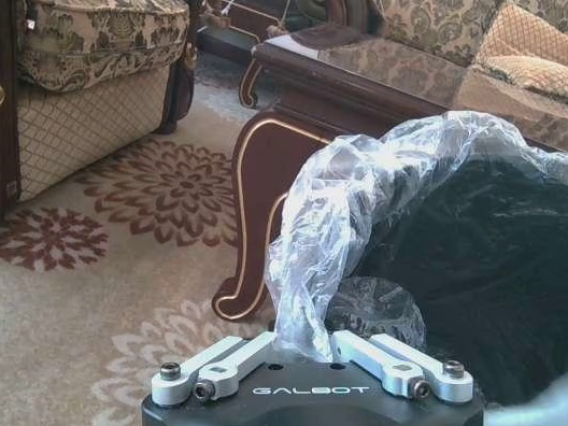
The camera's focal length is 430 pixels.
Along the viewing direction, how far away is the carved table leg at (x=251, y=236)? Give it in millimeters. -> 736 millimeters.
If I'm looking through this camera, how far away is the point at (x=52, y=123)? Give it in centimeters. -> Around 85.5 centimeters.
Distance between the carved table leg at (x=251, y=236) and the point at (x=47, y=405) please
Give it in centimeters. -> 39.4 centimeters
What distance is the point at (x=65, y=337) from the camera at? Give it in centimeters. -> Estimated at 68.2 centimeters.
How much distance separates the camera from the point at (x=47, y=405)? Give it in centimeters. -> I'd estimate 57.9 centimeters.
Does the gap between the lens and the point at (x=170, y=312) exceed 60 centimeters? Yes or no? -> Yes.
